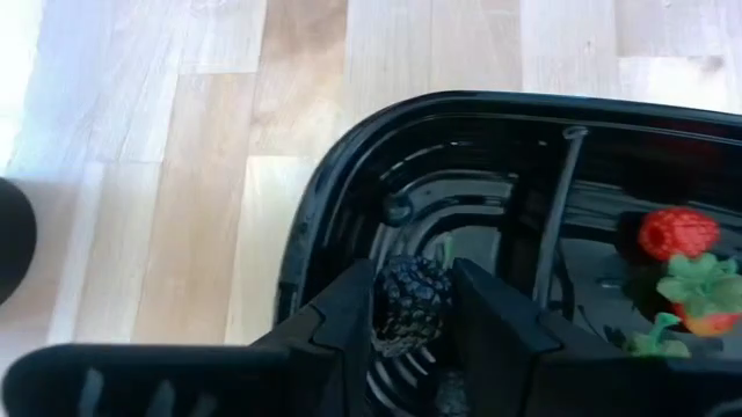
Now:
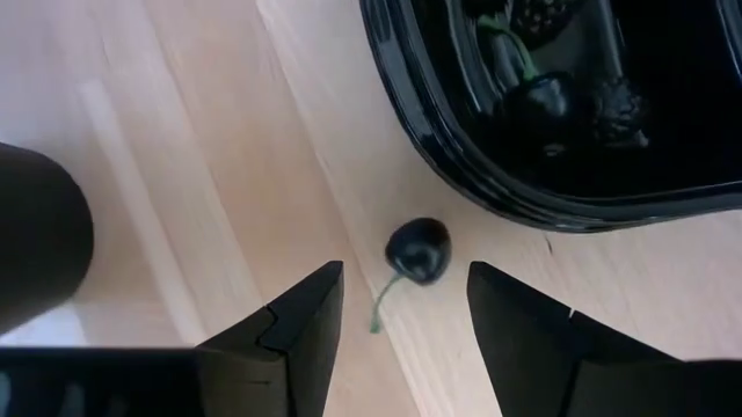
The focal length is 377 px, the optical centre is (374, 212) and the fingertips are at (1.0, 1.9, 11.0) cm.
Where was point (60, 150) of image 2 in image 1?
[43, 196]
